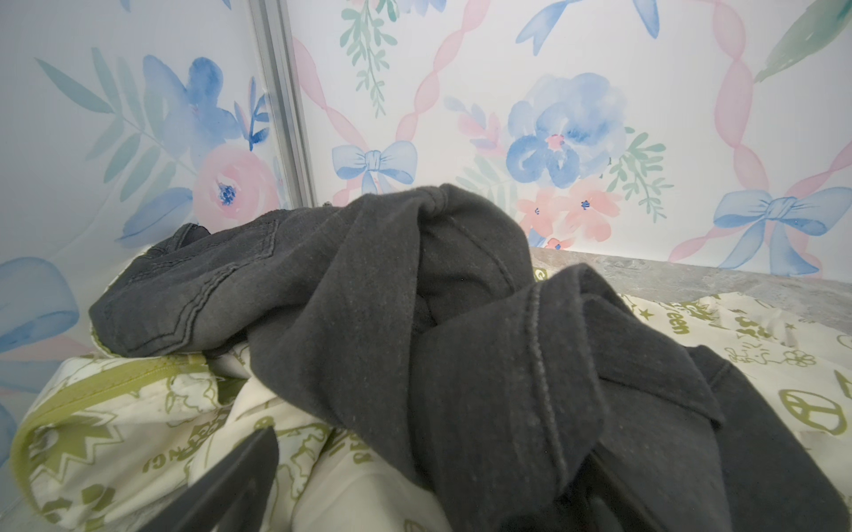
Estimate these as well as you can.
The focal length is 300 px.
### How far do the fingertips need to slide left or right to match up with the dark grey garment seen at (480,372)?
right 19 millimeters

